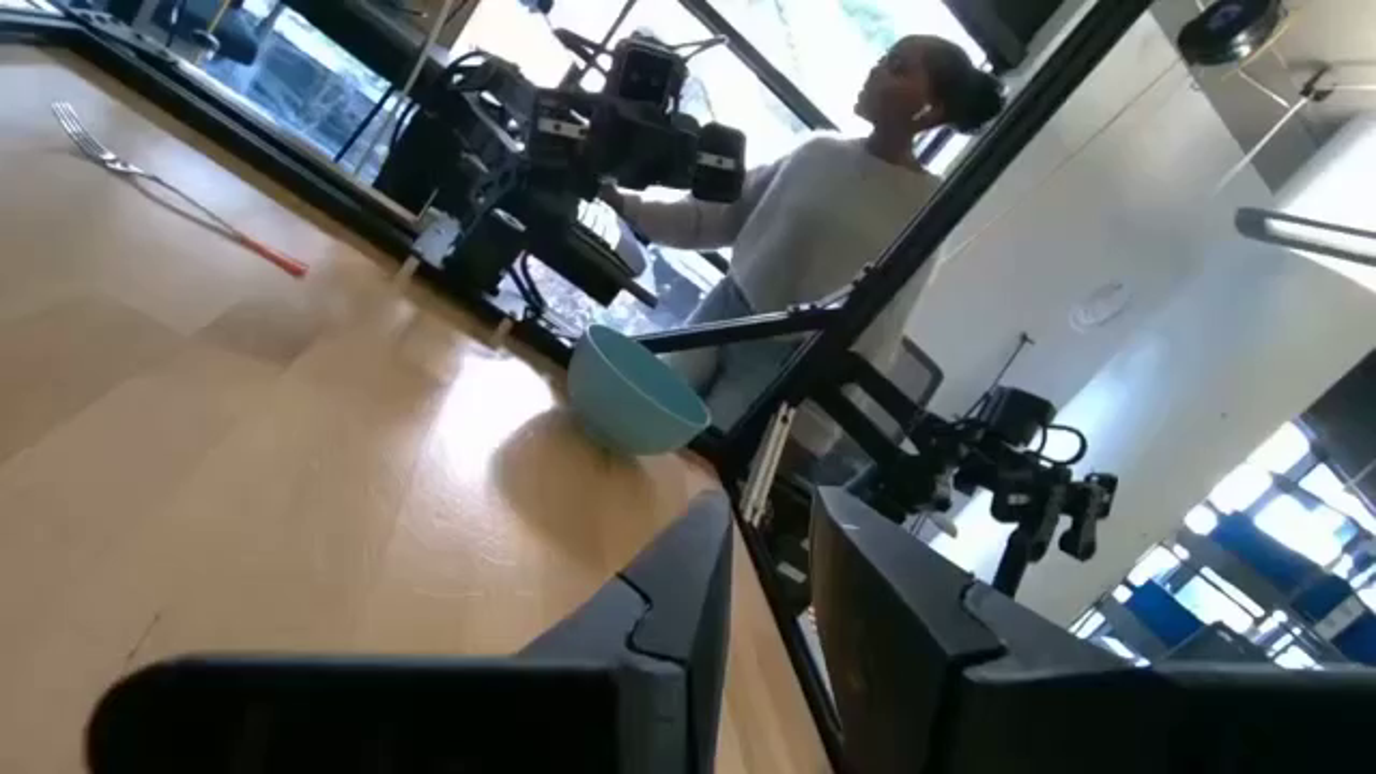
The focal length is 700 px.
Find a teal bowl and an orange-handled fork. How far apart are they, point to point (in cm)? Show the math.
Teal bowl: at (641, 411), depth: about 63.5 cm
Orange-handled fork: at (65, 110), depth: about 47.9 cm
Gap across the image: about 44.3 cm
Depth gap = 63.5 - 47.9 = 15.6 cm
Straight-line distance = sqrt(gap across the image^2 + depth gap^2) = sqrt(44.3^2 + 15.6^2) = 47.0 cm
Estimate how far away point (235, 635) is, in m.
0.256
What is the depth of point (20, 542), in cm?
22.6
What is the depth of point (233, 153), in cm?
63.2
